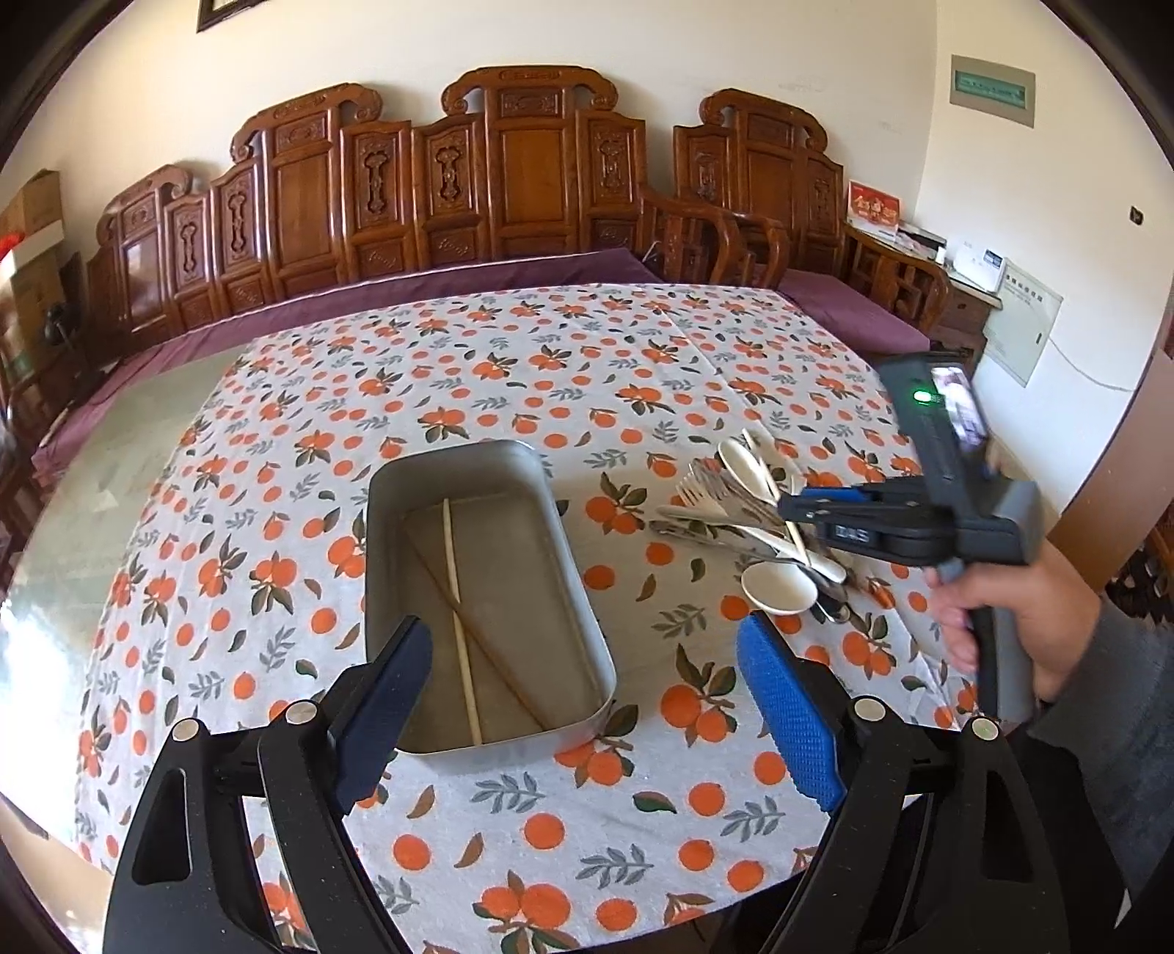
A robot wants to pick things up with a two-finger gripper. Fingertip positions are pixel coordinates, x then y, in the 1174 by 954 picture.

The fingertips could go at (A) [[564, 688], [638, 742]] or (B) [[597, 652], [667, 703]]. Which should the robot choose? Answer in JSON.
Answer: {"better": "A", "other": "finger_hits_object"}

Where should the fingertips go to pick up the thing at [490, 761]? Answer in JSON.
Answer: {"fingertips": [[530, 724], [575, 769]]}

